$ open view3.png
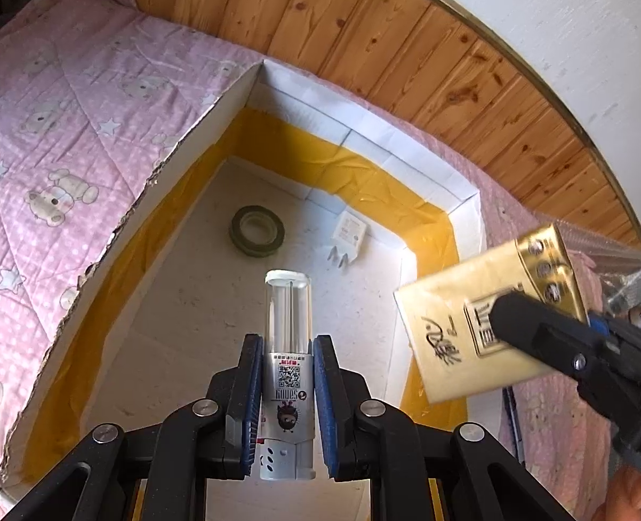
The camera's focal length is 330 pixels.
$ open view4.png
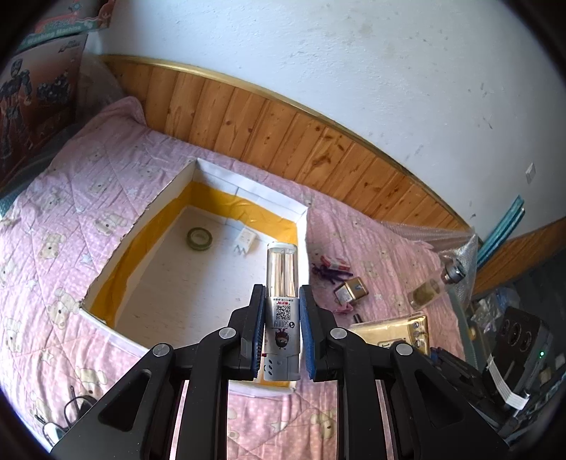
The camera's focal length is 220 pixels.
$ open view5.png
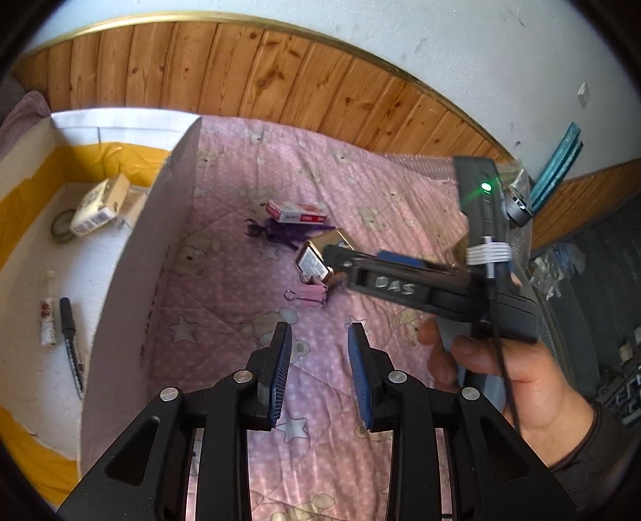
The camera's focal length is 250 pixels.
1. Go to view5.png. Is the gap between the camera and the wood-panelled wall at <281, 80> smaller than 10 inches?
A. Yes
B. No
B. No
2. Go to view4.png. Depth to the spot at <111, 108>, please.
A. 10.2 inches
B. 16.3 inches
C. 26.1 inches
B. 16.3 inches
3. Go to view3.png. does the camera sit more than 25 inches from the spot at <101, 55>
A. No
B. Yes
A. No
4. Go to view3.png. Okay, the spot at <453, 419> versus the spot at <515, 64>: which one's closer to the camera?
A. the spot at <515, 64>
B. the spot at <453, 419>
B. the spot at <453, 419>
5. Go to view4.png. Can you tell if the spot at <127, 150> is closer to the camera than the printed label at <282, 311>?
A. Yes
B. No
B. No
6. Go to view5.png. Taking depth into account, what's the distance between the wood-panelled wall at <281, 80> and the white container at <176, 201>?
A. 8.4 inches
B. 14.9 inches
B. 14.9 inches
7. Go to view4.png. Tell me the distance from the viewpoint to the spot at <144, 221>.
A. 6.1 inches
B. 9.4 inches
B. 9.4 inches
